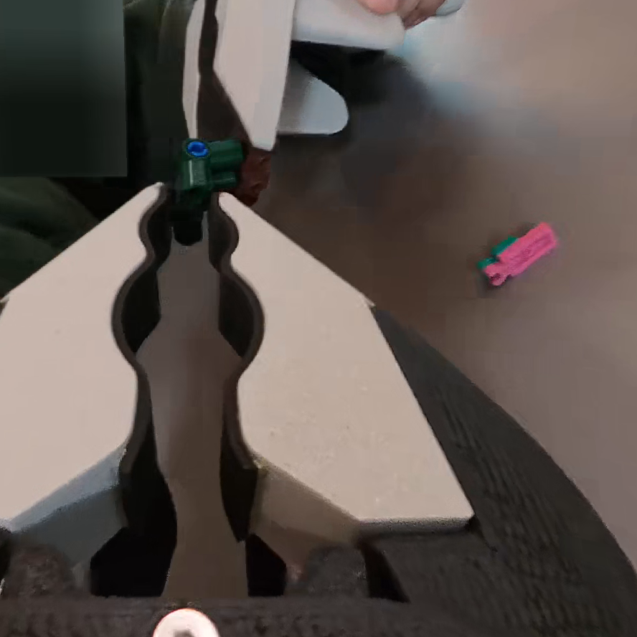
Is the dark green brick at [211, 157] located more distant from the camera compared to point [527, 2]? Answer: no
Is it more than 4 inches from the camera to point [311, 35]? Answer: yes
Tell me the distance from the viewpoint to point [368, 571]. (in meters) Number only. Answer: 0.07
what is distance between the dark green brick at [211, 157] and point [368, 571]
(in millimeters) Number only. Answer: 101
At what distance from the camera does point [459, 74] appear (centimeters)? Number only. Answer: 27
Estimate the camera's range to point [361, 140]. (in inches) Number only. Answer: 11
